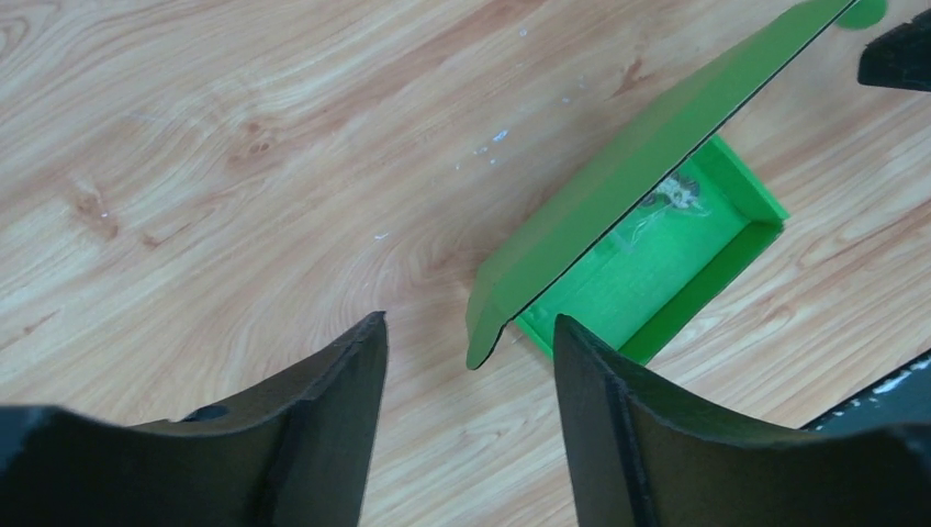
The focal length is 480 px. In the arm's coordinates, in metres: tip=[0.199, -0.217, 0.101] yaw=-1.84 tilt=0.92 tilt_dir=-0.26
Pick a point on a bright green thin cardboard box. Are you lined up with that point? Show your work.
Bright green thin cardboard box: pixel (664, 219)
Spot straight below the gripper: (471, 306)
Gap right in the picture ≈ 0.097 m
Gap up in the picture ≈ 0.047 m
Picture right, in the arm's axes = (cos(yaw), sin(yaw)) = (cos(-1.84), sin(-1.84)) = (-0.266, -0.964)
Picture up, in the arm's axes = (-sin(yaw), cos(yaw)) = (0.964, -0.266)
Move = gap right × picture right + gap up × picture up = 0.097 × (-0.266, -0.964) + 0.047 × (0.964, -0.266) = (0.020, -0.106) m
New position = tip + move = (0.199, -0.217) + (0.020, -0.106) = (0.219, -0.323) m
Distance to move = √(0.020² + (-0.106)²) = 0.108 m
Lined up (within 0.02 m)? 0.108 ≥ 0.02, so no
